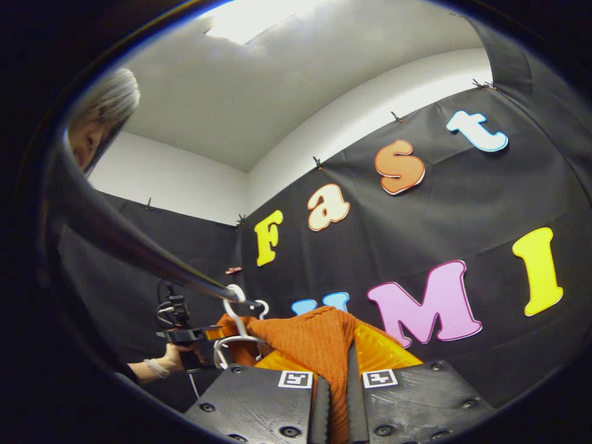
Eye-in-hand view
- camera proximity the point at (175,216) vs the point at (242,197): point at (175,216)
- depth difference (the point at (189,262) farther than the point at (417,156)) (m): 0.50
- the point at (283,119) depth (from camera) (m): 1.90
